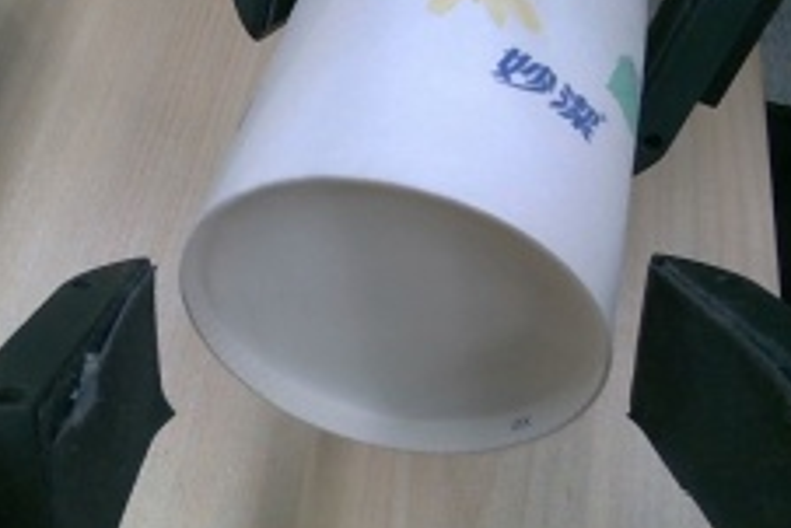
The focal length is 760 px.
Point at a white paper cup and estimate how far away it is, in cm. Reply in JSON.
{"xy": [404, 246], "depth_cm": 8.5}
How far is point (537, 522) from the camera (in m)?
0.16
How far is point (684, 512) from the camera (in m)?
0.16
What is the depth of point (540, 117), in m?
0.08
